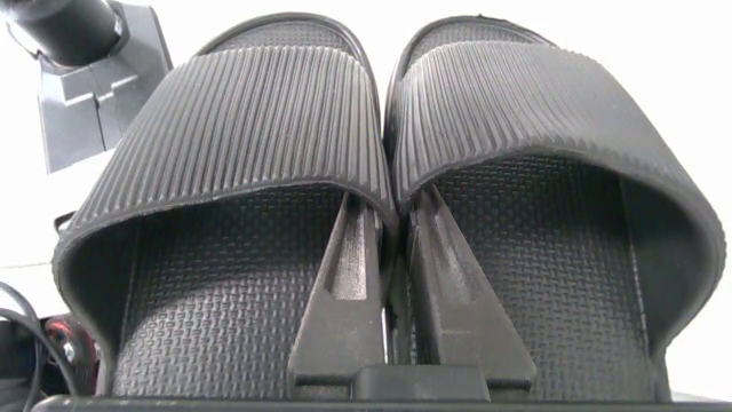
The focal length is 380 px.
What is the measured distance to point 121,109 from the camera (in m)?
0.38

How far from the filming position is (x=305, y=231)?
0.11 meters

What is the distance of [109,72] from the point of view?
1.289ft

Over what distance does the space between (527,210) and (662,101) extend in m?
0.33

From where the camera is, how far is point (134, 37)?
406 millimetres

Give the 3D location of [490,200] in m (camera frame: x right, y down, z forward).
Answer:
(0.040, -0.001, 0.119)

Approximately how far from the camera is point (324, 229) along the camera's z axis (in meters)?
0.11

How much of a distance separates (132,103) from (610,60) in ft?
1.59

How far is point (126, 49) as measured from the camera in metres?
0.40

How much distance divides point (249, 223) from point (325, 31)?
0.257 feet

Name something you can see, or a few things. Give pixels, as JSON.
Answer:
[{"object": "black slippers", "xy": [286, 126]}]

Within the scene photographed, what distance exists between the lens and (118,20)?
399mm

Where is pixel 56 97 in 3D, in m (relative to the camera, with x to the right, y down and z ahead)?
(-0.319, -0.111, 0.385)

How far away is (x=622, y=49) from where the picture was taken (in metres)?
0.37
